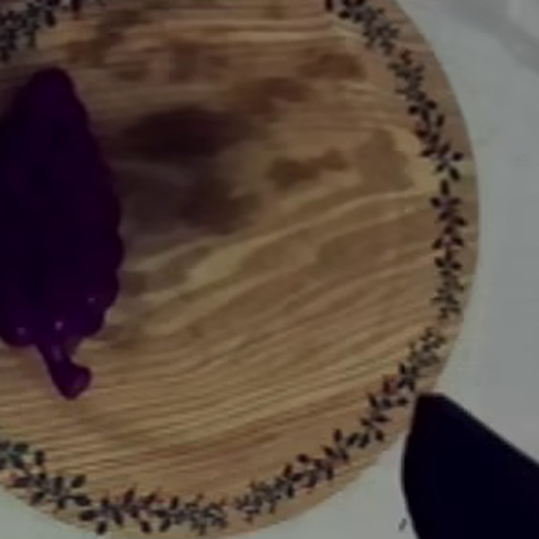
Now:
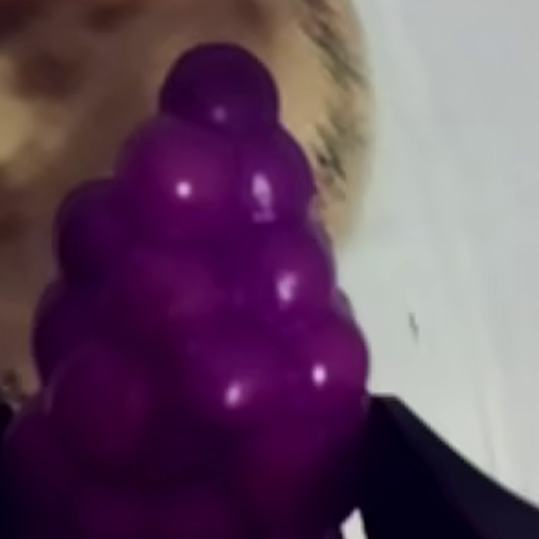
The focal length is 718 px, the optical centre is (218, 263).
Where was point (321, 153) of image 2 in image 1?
[404, 370]
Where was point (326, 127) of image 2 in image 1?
[417, 350]
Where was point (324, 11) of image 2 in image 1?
[458, 250]
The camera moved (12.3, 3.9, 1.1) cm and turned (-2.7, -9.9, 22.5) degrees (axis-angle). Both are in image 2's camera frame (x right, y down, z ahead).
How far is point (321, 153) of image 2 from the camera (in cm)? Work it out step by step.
Same point in image 1: (404, 370)
Lens distortion: too large to triangulate
Depth ≈ 33.9 cm
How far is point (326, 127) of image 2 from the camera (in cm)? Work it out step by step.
Same point in image 1: (417, 350)
Lens distortion: too large to triangulate
Depth ≈ 33.9 cm
